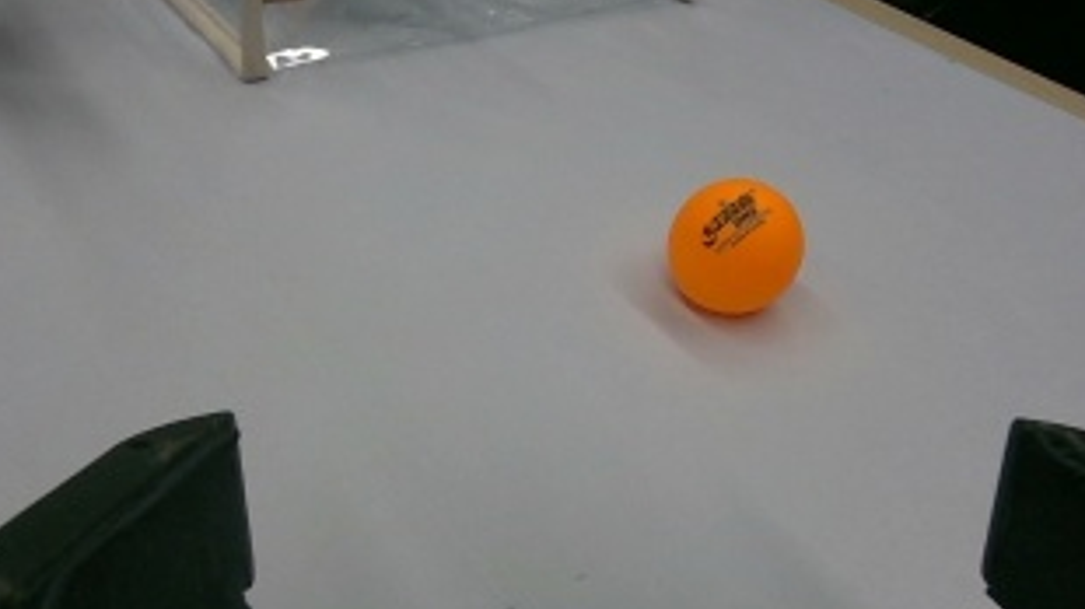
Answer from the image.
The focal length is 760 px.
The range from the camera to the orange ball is 212 millimetres.
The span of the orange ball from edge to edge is 38 millimetres.
